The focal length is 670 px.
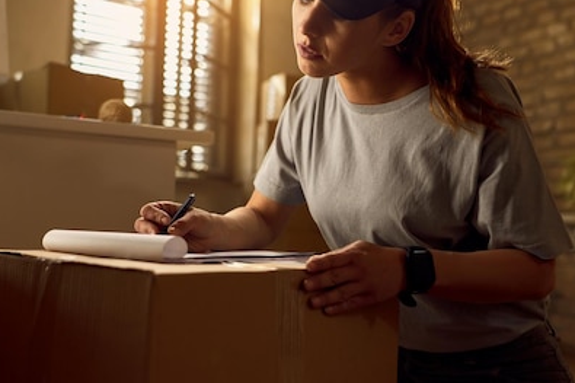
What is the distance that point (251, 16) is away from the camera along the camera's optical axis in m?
3.41

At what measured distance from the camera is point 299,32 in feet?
3.25

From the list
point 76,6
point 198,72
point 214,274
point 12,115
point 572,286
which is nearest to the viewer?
point 214,274

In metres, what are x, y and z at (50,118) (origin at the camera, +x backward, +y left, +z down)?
(-1.13, 0.41, -0.13)

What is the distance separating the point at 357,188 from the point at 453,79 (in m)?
0.21

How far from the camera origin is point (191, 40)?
3133 mm

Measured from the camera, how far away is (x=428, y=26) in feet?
3.44

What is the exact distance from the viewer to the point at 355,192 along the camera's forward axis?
1.05 metres

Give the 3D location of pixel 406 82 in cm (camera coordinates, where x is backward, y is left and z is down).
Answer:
(-107, -19, -17)

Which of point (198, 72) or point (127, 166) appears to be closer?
point (127, 166)

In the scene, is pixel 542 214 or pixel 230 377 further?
pixel 542 214

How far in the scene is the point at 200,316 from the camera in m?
0.55

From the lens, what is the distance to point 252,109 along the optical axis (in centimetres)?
334

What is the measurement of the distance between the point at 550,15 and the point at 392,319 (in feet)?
12.8

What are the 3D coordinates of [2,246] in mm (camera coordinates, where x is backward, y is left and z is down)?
(-1098, 482, 94)

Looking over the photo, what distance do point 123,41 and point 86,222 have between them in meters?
1.92

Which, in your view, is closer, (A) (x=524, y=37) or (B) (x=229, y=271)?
(B) (x=229, y=271)

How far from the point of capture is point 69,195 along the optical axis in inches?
46.1

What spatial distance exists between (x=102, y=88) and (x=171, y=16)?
5.16 ft

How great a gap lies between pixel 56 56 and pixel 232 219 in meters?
1.88

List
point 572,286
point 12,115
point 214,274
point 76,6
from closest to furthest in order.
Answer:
point 214,274
point 12,115
point 76,6
point 572,286

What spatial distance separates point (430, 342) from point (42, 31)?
7.12ft

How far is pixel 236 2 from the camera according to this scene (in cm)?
343
